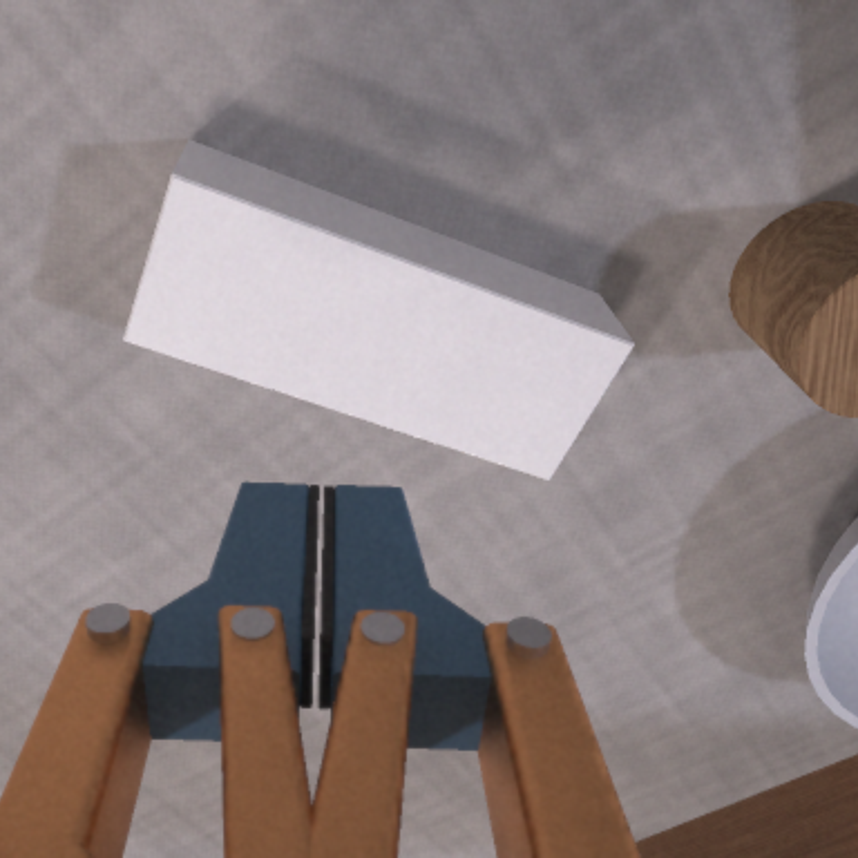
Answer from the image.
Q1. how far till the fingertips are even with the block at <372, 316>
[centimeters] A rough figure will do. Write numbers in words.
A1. seven centimetres

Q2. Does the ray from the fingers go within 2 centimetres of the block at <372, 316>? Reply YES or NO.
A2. YES

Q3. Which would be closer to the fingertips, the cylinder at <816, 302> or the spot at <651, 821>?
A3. the cylinder at <816, 302>

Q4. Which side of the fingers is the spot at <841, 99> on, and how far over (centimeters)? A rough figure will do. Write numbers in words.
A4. eleven centimetres to the right

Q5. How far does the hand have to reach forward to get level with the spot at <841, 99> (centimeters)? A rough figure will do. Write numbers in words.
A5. ten centimetres

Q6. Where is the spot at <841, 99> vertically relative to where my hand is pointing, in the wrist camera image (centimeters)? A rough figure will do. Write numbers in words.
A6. four centimetres up

